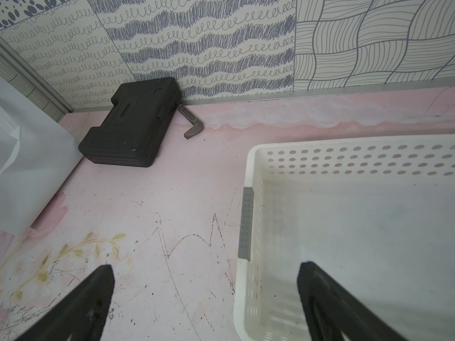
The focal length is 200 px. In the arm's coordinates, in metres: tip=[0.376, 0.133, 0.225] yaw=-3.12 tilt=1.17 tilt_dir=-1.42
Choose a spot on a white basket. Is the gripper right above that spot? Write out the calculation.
White basket: pixel (375, 207)
Spot straight below the gripper: (243, 304)
Error right in the picture ≈ 0.181 m
Error up in the picture ≈ 0.105 m
Picture right, in the arm's axes = (cos(yaw), sin(yaw)) = (cos(-3.12), sin(-3.12)) = (-1.000, -0.022)
Picture up, in the arm's axes = (-sin(yaw), cos(yaw)) = (0.022, -1.000)
Move = error right × picture right + error up × picture up = 0.181 × (-1.000, -0.022) + 0.105 × (0.022, -1.000) = (-0.179, -0.109) m
New position = tip + move = (0.376, 0.133) + (-0.179, -0.109) = (0.197, 0.024) m
Length of the move = √((-0.179)² + (-0.109)²) = 0.210 m
Lined up (within 0.02 m)? 0.210 ≥ 0.02, so no
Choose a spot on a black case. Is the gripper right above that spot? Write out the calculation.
Black case: pixel (125, 142)
Spot straight below the gripper: (243, 304)
Error right in the picture ≈ -0.217 m
Error up in the picture ≈ 0.271 m
Picture right, in the arm's axes = (cos(yaw), sin(yaw)) = (cos(-3.12), sin(-3.12)) = (-1.000, -0.022)
Picture up, in the arm's axes = (-sin(yaw), cos(yaw)) = (0.022, -1.000)
Move = error right × picture right + error up × picture up = -0.217 × (-1.000, -0.022) + 0.271 × (0.022, -1.000) = (0.223, -0.266) m
New position = tip + move = (0.376, 0.133) + (0.223, -0.266) = (0.599, -0.133) m
Length of the move = √(0.223² + (-0.266)²) = 0.347 m
Lined up (within 0.02 m)? 0.347 ≥ 0.02, so no
